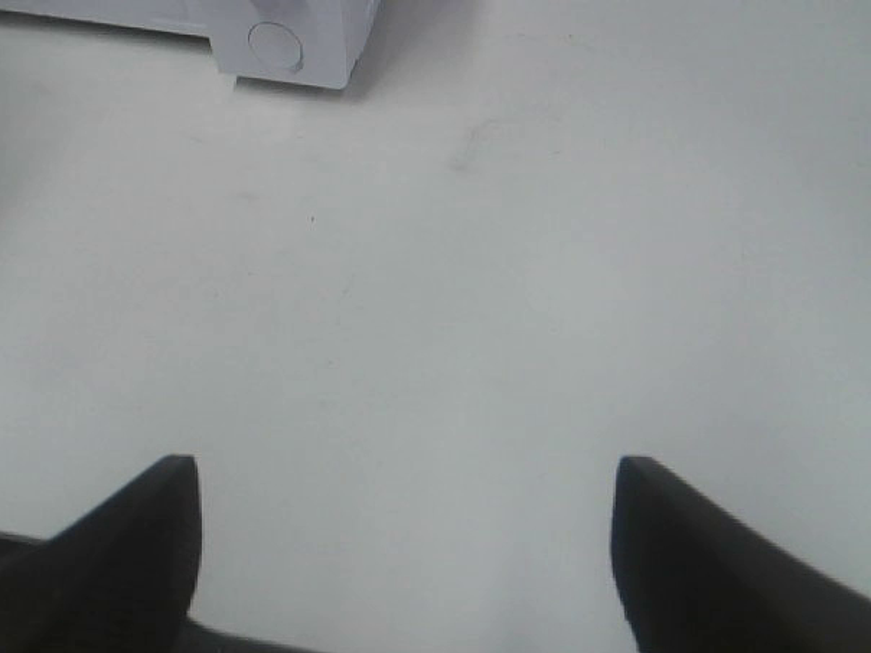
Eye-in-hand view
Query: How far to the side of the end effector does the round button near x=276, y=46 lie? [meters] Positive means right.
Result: -0.079
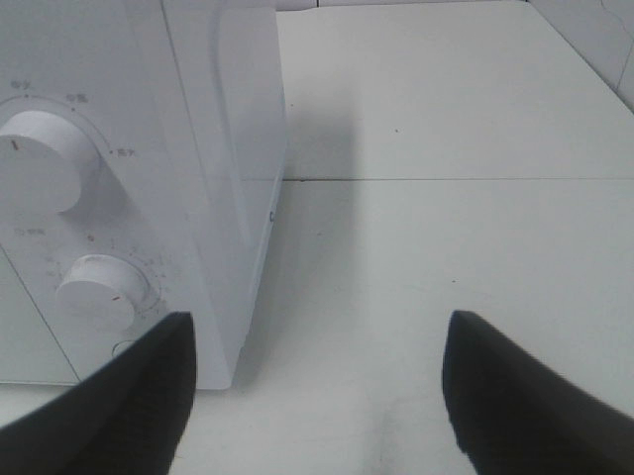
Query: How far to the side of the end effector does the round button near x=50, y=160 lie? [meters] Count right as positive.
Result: -0.095
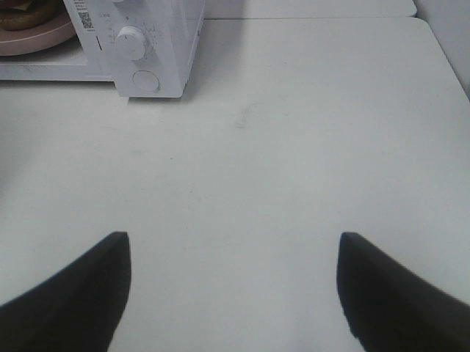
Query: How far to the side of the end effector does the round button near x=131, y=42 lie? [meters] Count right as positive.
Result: -0.116
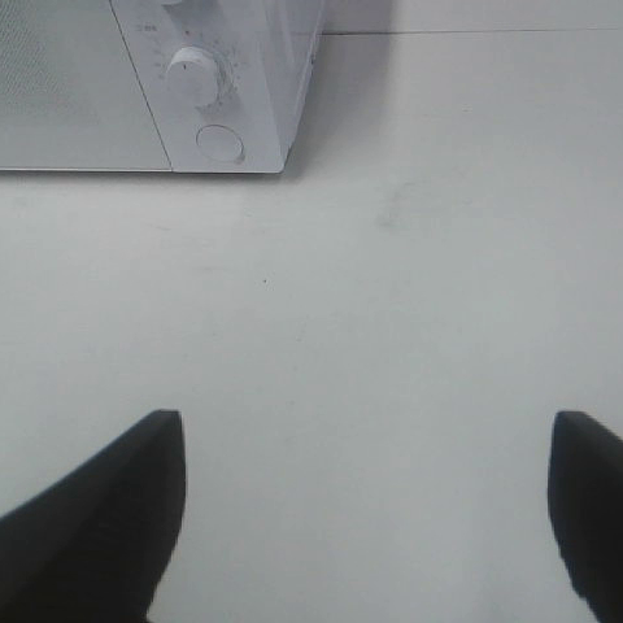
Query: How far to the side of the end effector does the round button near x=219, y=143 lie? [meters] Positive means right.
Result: -0.107
